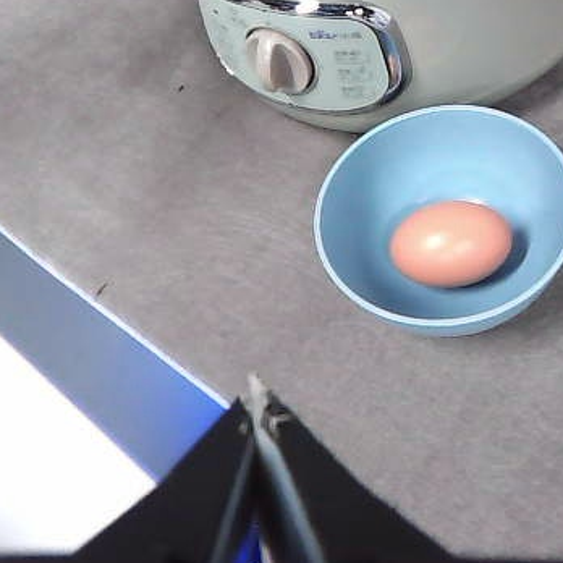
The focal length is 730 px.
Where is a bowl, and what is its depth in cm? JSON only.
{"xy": [448, 152], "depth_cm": 38.2}
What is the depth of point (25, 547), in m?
0.39
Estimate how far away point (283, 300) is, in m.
0.41
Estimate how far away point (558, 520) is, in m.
0.32
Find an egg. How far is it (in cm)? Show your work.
Position in the image: (452, 243)
Edge pixels: (390, 244), (512, 244)
Size in the image = 512 − 390 = 122 px
Physical size ≈ 5.9 cm
Depth = focal length × physical size ÷ size in the image = 730 × 5.9 ÷ 122 = 35.3 cm
